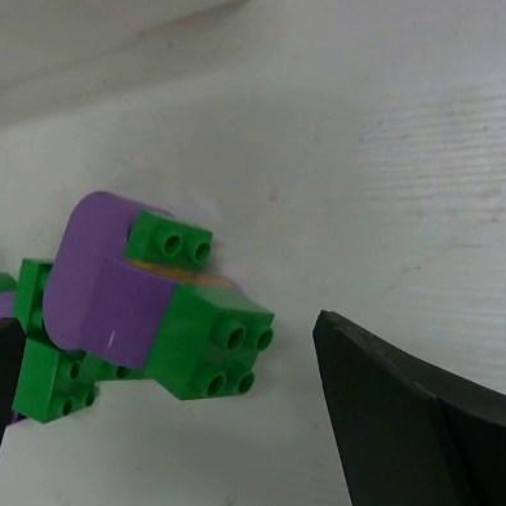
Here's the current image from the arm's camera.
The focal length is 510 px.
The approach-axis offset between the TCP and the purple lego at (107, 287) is 1.8 centimetres.
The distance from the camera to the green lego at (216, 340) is 15.5 centimetres.
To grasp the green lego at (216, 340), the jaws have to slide right.
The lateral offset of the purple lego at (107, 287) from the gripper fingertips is 2.0 centimetres to the left.
